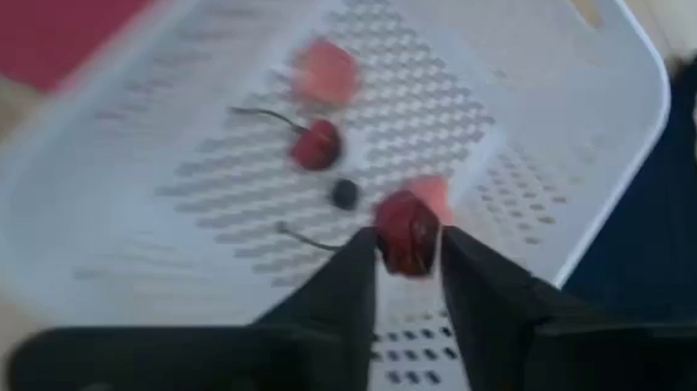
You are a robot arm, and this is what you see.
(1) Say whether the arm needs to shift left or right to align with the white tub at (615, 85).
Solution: Right
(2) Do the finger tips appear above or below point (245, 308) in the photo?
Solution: Above
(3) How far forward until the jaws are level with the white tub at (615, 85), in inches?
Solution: Roughly 3.5in
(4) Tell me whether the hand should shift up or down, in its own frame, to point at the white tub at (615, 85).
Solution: Up
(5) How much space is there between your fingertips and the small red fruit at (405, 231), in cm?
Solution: Roughly 0.5cm
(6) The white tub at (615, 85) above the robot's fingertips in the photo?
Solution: Yes
